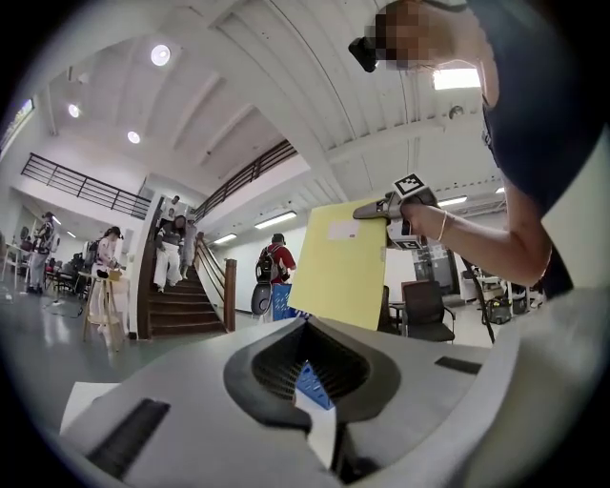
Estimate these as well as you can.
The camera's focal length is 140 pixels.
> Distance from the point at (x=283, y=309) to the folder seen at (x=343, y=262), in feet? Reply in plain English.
Somewhere around 0.9 ft.
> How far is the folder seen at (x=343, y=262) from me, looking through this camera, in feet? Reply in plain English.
Its depth is about 1.1 ft.
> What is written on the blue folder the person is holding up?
The folder held up is yellow, not blue.
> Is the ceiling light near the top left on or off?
The ceiling light near the top left is on.
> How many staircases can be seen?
One staircase.
